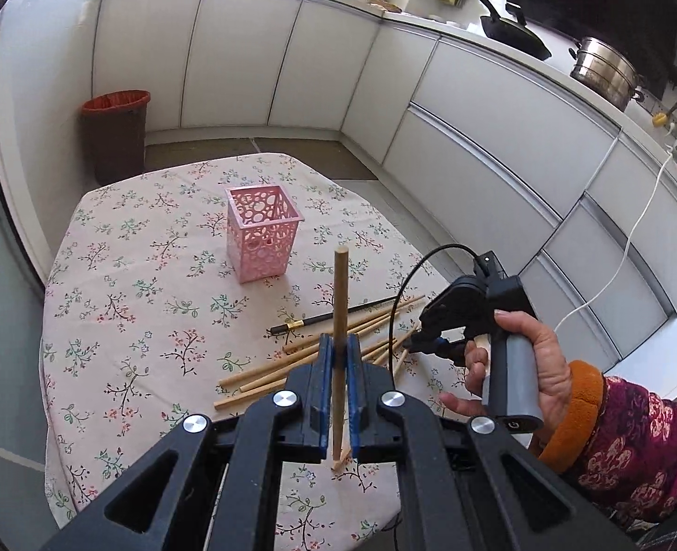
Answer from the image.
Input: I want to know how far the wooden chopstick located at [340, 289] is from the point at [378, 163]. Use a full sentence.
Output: The wooden chopstick located at [340, 289] and the point at [378, 163] sit about 123.2 cm from each other.
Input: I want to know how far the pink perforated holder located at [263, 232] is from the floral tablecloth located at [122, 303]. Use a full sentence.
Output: The pink perforated holder located at [263, 232] and the floral tablecloth located at [122, 303] sit about 20.2 cm from each other.
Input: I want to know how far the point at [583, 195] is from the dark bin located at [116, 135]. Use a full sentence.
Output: The point at [583, 195] and the dark bin located at [116, 135] sit about 137.5 cm from each other.
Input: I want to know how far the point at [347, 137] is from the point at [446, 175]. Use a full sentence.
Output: The point at [347, 137] and the point at [446, 175] sit about 66.6 cm from each other.
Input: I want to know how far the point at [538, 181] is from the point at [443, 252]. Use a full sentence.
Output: The point at [538, 181] and the point at [443, 252] sit about 47.1 cm from each other.
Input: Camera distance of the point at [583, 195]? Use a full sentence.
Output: The camera is separated from the point at [583, 195] by 53.8 cm.
